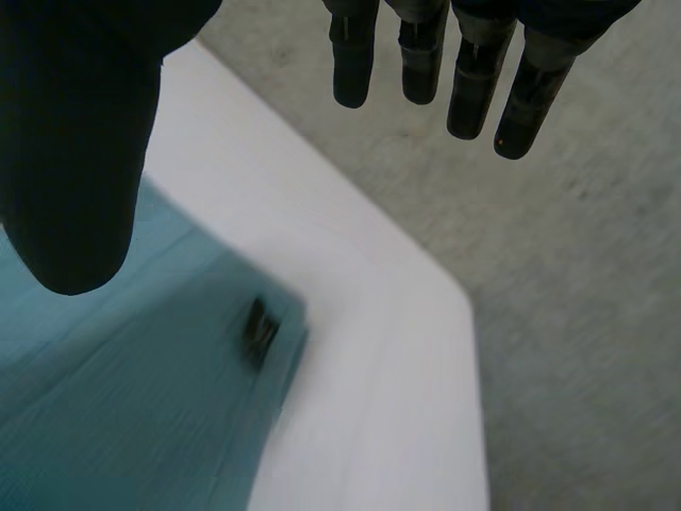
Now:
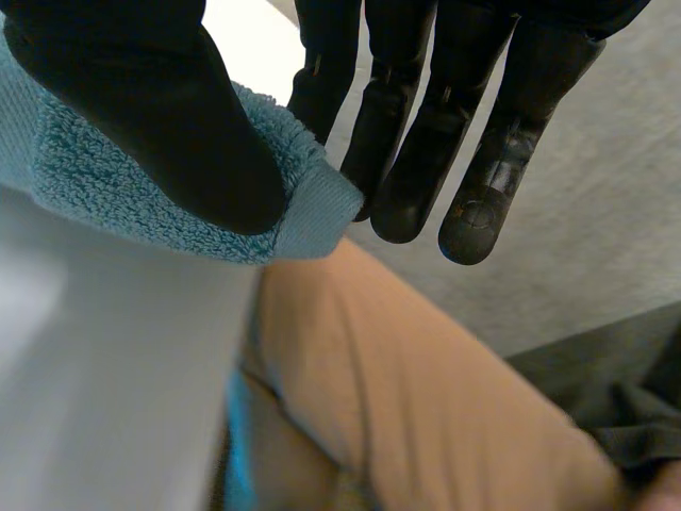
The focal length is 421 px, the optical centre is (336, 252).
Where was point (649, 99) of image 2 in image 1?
out of view
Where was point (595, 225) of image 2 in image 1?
out of view
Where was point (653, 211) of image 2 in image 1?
out of view
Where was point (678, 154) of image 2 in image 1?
out of view
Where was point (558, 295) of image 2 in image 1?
out of view
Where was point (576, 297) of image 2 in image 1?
out of view
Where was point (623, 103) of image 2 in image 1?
out of view
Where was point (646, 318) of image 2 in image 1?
out of view
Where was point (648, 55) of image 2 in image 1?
out of view
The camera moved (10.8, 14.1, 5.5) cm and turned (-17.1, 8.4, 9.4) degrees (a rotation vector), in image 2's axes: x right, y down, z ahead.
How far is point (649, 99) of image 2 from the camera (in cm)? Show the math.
Match in image 1: out of view, so can't triangulate
Depth by eye ≈ 61.3 cm
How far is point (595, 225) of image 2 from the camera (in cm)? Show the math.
Match in image 1: out of view, so can't triangulate
Depth by eye ≈ 76.1 cm
